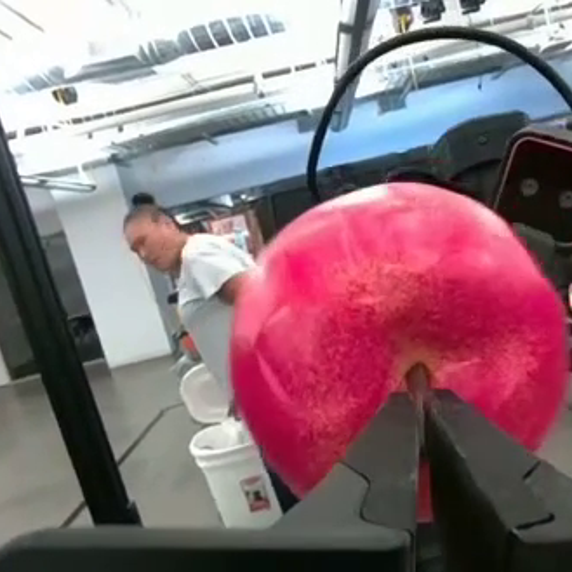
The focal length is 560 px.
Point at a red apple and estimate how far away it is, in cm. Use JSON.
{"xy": [397, 284], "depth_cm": 11.6}
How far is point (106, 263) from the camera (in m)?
5.768
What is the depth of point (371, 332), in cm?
11.6
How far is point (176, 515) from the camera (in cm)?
297.6
